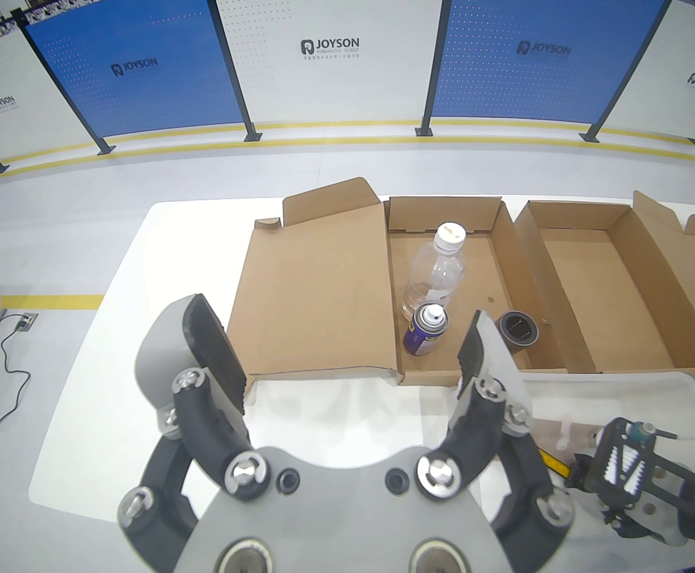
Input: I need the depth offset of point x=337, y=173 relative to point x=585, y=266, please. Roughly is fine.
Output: About 5 feet further away.
